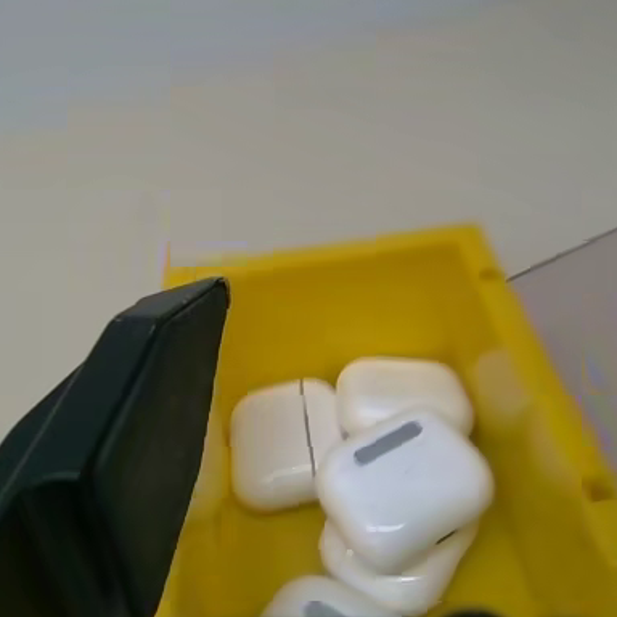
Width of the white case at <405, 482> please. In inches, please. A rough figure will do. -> I'd estimate 2 in.
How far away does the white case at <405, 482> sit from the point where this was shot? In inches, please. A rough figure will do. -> Around 8 in.
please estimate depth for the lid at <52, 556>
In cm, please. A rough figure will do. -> The camera is 6 cm from the lid at <52, 556>.
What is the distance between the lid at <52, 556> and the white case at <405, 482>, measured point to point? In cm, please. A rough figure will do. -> I get 15 cm.
